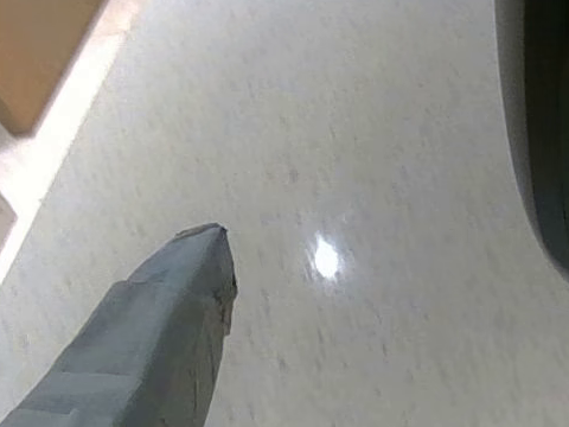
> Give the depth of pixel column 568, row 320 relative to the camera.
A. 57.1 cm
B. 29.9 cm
B
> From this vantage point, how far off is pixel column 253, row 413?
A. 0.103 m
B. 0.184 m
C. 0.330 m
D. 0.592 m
C
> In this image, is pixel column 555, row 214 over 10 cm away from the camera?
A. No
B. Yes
B
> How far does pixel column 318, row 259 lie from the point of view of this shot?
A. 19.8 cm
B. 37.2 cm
B
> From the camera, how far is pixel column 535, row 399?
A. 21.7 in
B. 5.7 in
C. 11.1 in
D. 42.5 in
C
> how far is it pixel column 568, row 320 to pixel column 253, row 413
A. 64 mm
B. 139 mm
B
